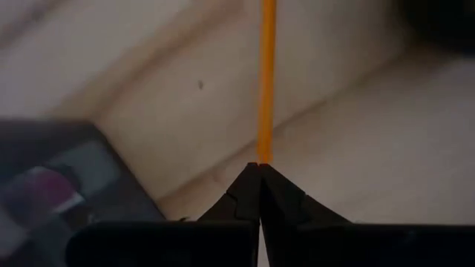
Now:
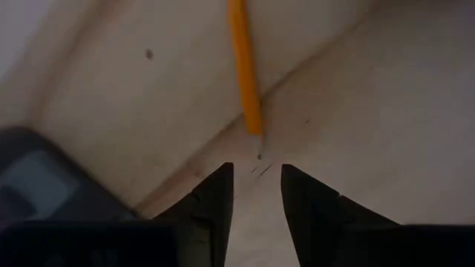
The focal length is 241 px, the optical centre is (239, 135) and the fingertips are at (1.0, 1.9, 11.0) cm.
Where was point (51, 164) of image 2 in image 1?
[103, 153]
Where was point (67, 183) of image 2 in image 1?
[113, 170]
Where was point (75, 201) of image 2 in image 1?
[116, 186]
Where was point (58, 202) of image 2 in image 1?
[103, 184]
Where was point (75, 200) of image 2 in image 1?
[113, 186]
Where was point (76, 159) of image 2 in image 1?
[119, 154]
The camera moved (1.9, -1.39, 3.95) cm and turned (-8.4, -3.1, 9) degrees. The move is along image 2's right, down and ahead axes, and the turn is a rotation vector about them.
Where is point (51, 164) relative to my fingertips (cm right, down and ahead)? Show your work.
Match in image 1: (103, 153)
Lens distortion: small
Corrected for the turn = (103, 153) rotated by (8.4, 3.1, -9) degrees = (122, 137)
Parallax in x = 122 - 51 = 71 px
Pixels from centre = 122 - 239 = -117 px
Depth = (focal length · move right - pixels from centre · move ahead) / parallax = (241 · 1.9 - (-117) · 3.95) / 71 = (457.9 - (-462.15)) / 71 = 920.05 / 71 = 13.0 cm
Right of the camera ≈ -10.3 cm
Down from the camera ≈ 1.6 cm
Offset = (right, down, depth) - fingertips = (-10.3, 1.6, 13.0) - (1.0, 1.9, 11.0) = (-11.3, -0.3, 2.0) cm
Between the fingers? no
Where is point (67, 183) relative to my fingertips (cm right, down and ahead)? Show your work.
Match in image 1: (113, 170)
Lens distortion: small
Corrected for the turn = (113, 170) rotated by (8.4, 3.1, -9) degrees = (135, 152)
Parallax in x = 135 - 67 = 68 px
Pixels from centre = 135 - 239 = -104 px
Depth = (focal length · move right - pixels from centre · move ahead) / parallax = (241 · 1.9 - (-104) · 3.95) / 68 = (457.9 - (-410.8)) / 68 = 868.7 / 68 = 12.8 cm
Right of the camera = (x - centre x) · depth / focal length = (67 - 239) · 12.8 / 241 = -9.1 cm
Down from the camera = (y - centre y) · depth / focal length = (183 - 135) · 12.8 / 241 = 2.5 cm
Offset = (right, down, depth) - fingertips = (-9.1, 2.5, 12.8) - (1.0, 1.9, 11.0) = (-10.1, 0.6, 1.8) cm
Between the fingers? no
